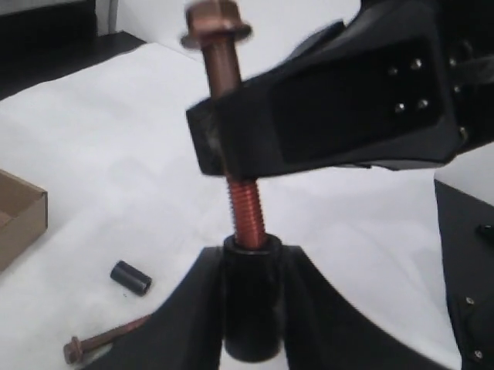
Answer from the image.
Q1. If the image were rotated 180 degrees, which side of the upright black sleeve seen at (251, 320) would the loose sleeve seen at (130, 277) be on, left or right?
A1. Right

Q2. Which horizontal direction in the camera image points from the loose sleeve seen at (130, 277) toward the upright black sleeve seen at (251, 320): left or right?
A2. Right

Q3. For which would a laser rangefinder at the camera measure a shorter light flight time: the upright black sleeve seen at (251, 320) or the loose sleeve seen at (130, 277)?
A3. The upright black sleeve

